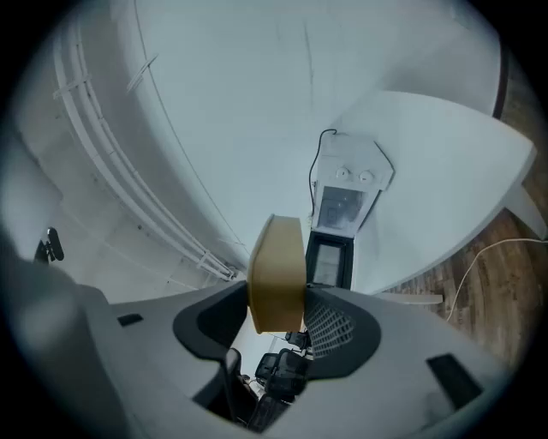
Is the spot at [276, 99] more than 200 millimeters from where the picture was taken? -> Yes
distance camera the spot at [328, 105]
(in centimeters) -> Its depth is about 48.1 centimeters.
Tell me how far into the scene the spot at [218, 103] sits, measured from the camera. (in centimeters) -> Its depth is about 62.1 centimeters.
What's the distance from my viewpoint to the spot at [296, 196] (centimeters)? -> Around 103.9 centimeters.
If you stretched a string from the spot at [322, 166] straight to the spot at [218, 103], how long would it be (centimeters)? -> I'd say 78.2 centimeters.
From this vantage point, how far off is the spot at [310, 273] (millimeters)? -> The spot at [310, 273] sits about 610 millimeters away.
